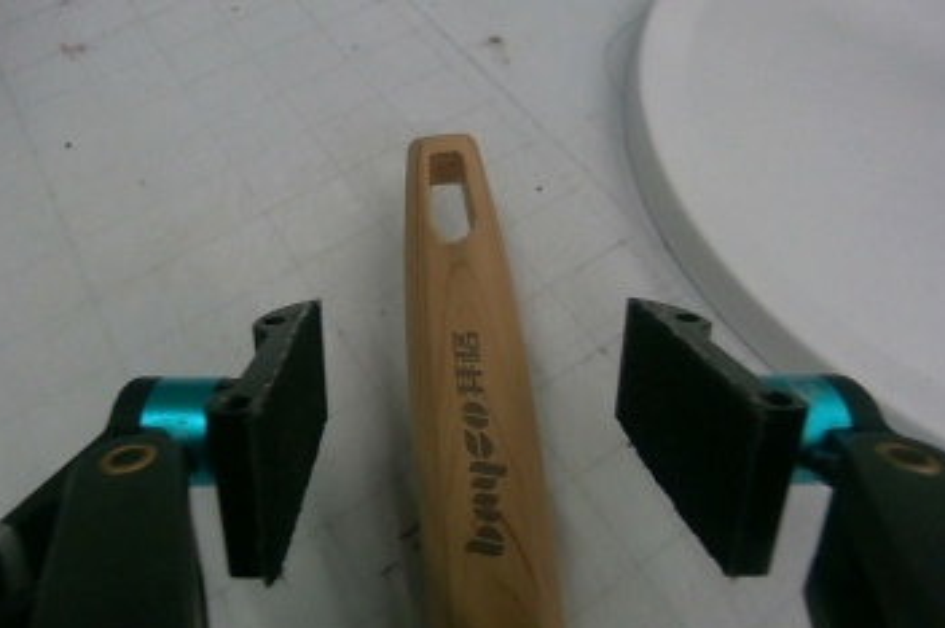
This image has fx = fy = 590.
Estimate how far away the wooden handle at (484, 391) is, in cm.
11.0
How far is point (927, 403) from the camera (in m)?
0.11
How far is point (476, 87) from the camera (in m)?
0.17
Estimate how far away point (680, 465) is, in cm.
8.3
